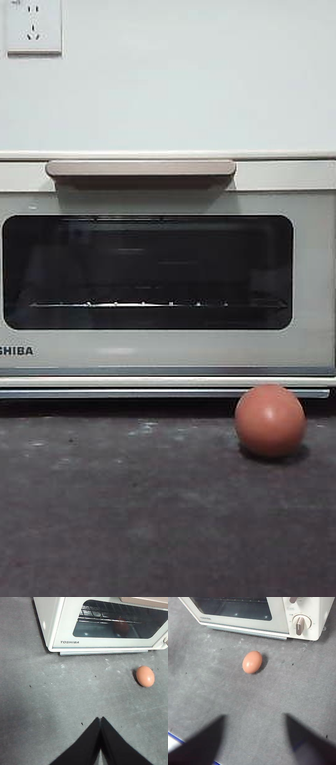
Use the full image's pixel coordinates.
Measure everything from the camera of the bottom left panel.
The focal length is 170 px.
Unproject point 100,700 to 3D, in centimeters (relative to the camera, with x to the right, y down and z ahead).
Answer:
(3.7, 4.4, 37.9)

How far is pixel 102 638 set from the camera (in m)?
0.385

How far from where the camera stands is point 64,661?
40.2 cm

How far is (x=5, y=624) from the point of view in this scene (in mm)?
402

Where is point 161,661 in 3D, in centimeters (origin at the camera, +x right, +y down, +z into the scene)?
(25.0, -6.5, 52.8)

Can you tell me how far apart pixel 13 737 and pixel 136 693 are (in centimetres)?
28.7

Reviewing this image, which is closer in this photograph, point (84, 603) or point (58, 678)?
point (84, 603)

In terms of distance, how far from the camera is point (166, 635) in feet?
1.472

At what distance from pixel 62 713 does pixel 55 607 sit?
19.2 cm

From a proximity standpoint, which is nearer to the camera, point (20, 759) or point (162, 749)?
point (20, 759)

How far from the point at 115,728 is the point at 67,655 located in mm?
203

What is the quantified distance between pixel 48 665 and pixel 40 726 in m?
0.136

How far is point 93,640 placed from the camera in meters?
0.380

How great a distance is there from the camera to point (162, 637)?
453 mm

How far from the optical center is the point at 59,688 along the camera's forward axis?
0.362 meters

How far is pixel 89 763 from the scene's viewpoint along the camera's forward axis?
0.082 metres

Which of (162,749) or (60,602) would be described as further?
(162,749)
